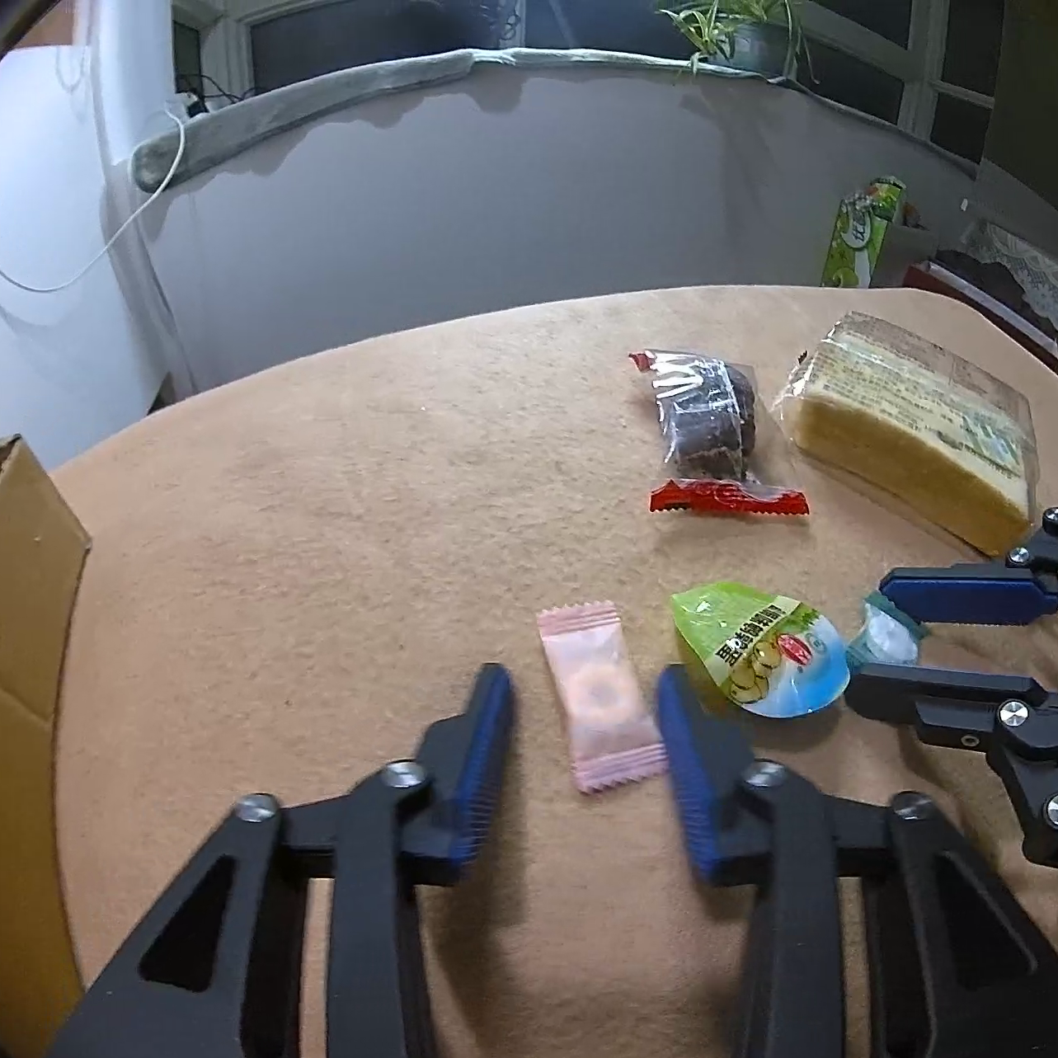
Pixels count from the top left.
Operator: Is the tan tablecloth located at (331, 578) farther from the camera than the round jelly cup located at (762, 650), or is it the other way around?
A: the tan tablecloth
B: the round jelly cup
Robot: A
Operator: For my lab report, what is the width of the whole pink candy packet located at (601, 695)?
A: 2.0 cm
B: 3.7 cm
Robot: A
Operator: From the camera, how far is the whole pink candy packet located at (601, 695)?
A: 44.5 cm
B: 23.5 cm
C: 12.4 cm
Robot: C
